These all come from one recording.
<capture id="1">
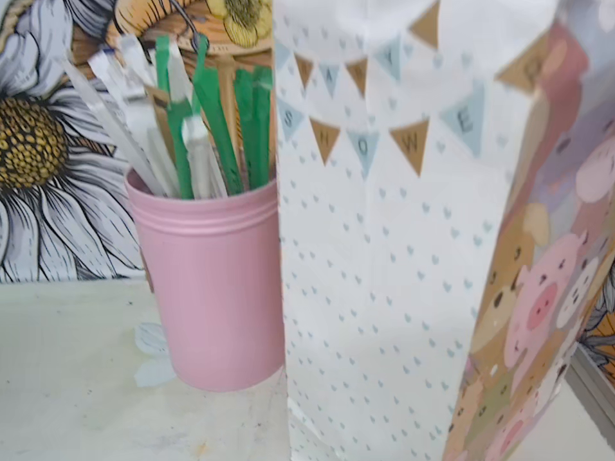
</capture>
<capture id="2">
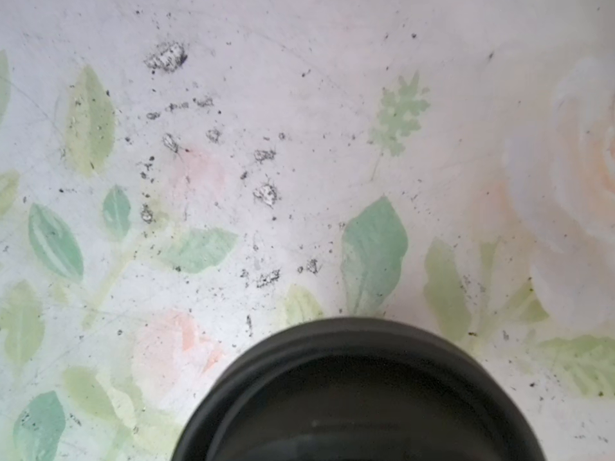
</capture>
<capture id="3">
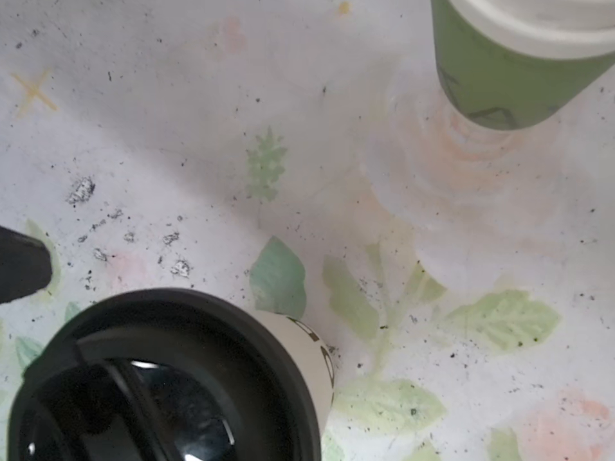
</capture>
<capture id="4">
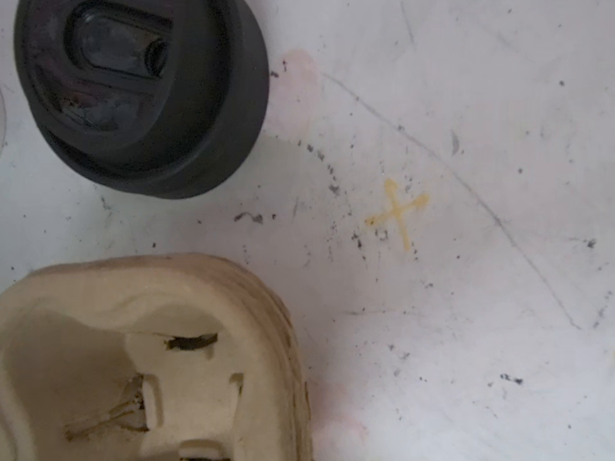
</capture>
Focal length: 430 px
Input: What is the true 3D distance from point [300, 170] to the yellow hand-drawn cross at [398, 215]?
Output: Approximately 4.4 centimeters.
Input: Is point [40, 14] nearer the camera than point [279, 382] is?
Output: no
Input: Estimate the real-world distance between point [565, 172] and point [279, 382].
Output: The distance is about 12.2 centimeters.
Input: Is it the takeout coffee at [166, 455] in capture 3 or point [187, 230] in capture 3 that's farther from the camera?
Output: That would be point [187, 230] in capture 3.
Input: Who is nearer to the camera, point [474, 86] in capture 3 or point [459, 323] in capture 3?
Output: That's point [474, 86] in capture 3.
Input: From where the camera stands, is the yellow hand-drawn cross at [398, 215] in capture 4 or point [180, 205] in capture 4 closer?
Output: The yellow hand-drawn cross at [398, 215] in capture 4 is the nearer one.
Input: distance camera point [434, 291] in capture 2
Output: The camera is 19.5 centimeters from point [434, 291] in capture 2.
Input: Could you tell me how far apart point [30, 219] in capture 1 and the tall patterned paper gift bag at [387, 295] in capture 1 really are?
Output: Somewhere around 45.5 centimeters.
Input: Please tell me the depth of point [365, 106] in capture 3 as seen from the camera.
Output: Roughly 22.9 centimeters.
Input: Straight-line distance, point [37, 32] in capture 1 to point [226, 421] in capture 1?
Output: Straight line: 34.7 centimeters.
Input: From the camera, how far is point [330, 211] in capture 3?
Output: It's roughly 22.7 centimeters from the lens.
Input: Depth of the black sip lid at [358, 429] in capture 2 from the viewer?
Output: Roughly 7.1 centimeters.
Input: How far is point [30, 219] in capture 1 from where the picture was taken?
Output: I'd estimate 49.7 centimeters.
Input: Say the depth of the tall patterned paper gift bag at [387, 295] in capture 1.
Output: Estimated at 17.2 centimeters.
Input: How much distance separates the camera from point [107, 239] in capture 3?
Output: It's 25.6 centimeters away.
